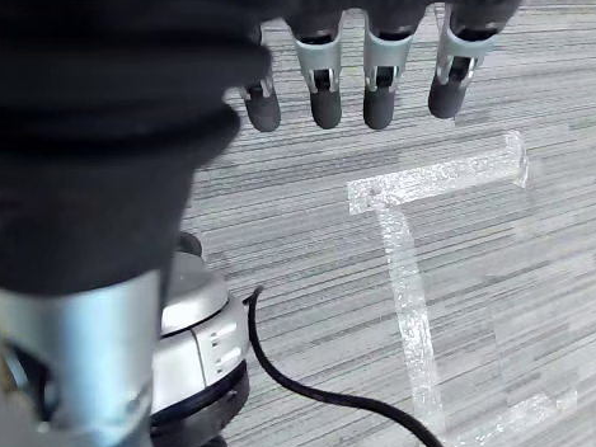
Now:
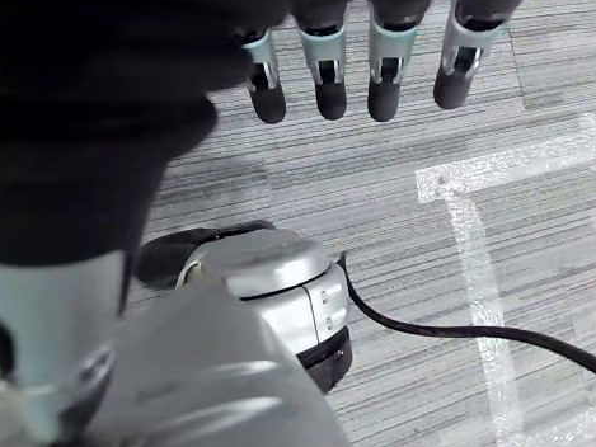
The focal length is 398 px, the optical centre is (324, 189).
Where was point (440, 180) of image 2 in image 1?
[371, 192]
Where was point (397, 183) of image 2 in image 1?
[328, 194]
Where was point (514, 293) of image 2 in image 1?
[440, 302]
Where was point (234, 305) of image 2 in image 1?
hidden
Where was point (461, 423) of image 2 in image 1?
[386, 429]
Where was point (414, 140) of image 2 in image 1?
[347, 151]
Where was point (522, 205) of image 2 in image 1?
[450, 216]
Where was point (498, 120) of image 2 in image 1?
[429, 134]
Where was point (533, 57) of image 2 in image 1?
hidden
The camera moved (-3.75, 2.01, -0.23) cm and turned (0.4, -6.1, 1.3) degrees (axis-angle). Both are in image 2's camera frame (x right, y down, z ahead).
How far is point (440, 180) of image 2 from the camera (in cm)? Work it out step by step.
Match in image 1: (371, 192)
Lens distortion: small
Corrected for the turn = (371, 192) rotated by (-0.4, 6.1, -1.3) degrees = (415, 193)
Parallax in x = 415 - 440 = -25 px
Pixels from centre = 415 - 324 = 91 px
Depth = (focal length * move right - pixels from centre * move ahead) / parallax = (398 * (-3.75) - 91 * (-0.23)) / (-25) = (-1492.5 - (-20.93)) / (-25) = -1471.57 / (-25) = 58.9 cm
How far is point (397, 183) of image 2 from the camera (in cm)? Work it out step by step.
Match in image 1: (328, 194)
Lens distortion: small
Corrected for the turn = (328, 194) rotated by (-0.4, 6.1, -1.3) degrees = (371, 196)
Parallax in x = 371 - 397 = -26 px
Pixels from centre = 371 - 324 = 47 px
Depth = (focal length * move right - pixels from centre * move ahead) / parallax = (398 * (-3.75) - 47 * (-0.23)) / (-26) = (-1492.5 - (-10.81)) / (-26) = -1481.69 / (-26) = 57.0 cm
